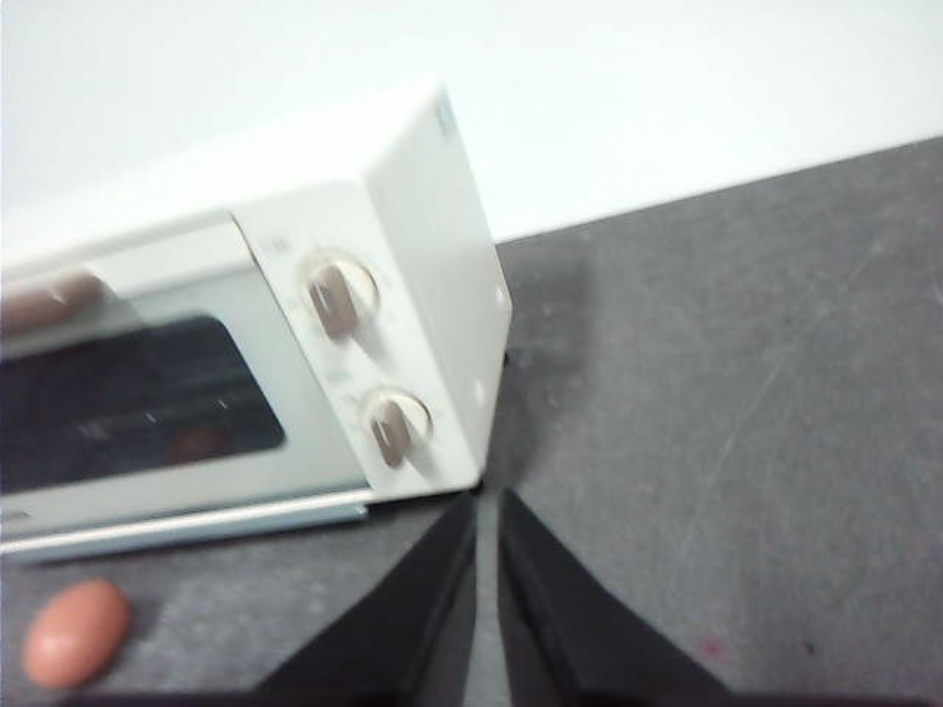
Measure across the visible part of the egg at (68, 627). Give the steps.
Real size: about 4.6 cm
Edge pixels: (46, 605), (105, 664)
Size in the image = sqrt((105 - 46)^2 + (664 - 605)^2) = 83 px
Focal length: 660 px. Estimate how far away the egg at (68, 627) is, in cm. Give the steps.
Depth = focal length * real size / size in the image = 660 * 4.6 / 83 = 36.6 cm
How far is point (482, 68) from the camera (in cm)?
66.0
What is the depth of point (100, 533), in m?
0.419
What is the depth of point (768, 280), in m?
0.514
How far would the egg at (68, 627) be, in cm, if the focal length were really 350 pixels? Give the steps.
Depth = focal length * real size / size in the image = 350 * 4.6 / 83 = 19.4 cm
